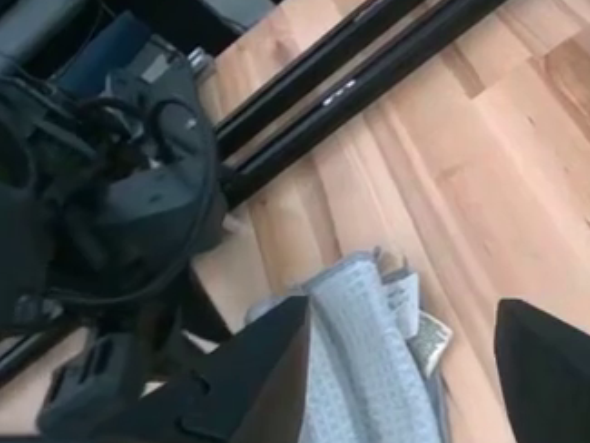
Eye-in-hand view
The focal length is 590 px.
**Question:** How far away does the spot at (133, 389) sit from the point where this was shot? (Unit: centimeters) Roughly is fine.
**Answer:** 27 cm

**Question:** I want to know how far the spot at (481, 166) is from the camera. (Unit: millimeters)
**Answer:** 350 mm

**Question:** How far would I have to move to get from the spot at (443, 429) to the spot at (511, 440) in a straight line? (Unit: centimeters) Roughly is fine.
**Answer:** 4 cm

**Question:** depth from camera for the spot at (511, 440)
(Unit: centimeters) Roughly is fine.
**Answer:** 28 cm

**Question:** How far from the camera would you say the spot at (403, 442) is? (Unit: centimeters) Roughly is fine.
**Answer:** 30 cm

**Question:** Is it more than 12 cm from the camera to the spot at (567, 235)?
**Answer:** yes

